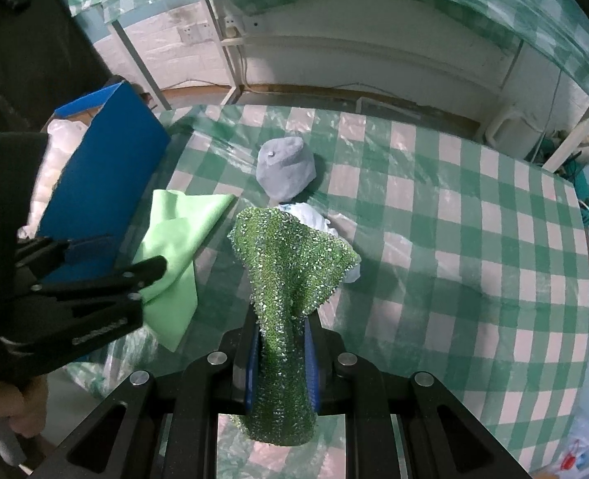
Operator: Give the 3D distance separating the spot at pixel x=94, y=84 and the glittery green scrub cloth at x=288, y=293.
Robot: 130.9 centimetres.
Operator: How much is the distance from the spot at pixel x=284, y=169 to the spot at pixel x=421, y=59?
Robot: 66.9 centimetres.
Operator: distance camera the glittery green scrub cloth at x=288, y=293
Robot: 9.9 centimetres.
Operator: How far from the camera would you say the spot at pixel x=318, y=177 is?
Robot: 25.4 centimetres.
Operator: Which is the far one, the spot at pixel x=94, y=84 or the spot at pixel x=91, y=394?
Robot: The spot at pixel x=94, y=84.
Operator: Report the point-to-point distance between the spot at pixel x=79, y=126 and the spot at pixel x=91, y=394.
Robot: 29.2 centimetres.
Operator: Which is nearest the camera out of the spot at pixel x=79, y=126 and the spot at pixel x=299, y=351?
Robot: The spot at pixel x=299, y=351.
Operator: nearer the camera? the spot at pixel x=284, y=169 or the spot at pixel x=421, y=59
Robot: The spot at pixel x=284, y=169.
